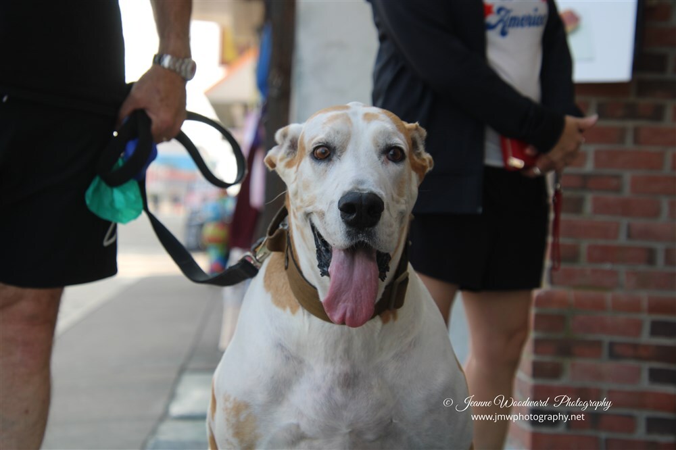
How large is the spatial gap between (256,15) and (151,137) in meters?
5.80

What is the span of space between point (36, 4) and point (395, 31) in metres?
1.17

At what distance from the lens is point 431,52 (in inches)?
101

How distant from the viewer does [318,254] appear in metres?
2.12

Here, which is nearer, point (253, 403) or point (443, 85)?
point (253, 403)

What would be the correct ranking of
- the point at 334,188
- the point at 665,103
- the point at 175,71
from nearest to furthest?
the point at 334,188, the point at 175,71, the point at 665,103

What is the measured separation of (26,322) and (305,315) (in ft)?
2.71

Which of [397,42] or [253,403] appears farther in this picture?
[397,42]

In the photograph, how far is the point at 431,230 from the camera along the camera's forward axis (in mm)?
2682

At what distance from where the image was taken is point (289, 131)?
2.33 meters

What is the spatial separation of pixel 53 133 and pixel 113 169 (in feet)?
0.75

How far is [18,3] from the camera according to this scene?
2094mm

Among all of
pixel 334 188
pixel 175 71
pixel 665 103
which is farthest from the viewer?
pixel 665 103

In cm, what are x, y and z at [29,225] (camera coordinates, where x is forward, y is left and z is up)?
(218, 90, 0)

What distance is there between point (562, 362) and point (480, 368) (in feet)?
3.10

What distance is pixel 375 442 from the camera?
2109mm

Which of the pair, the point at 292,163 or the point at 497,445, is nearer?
the point at 292,163

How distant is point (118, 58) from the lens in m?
2.38

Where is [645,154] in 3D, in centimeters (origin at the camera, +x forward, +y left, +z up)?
(359, -147, 34)

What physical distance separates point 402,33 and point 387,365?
1.16 metres

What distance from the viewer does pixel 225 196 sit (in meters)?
7.95

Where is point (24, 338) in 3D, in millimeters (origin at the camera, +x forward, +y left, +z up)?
(2205, 925, -334)

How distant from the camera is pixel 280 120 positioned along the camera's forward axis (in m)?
4.57
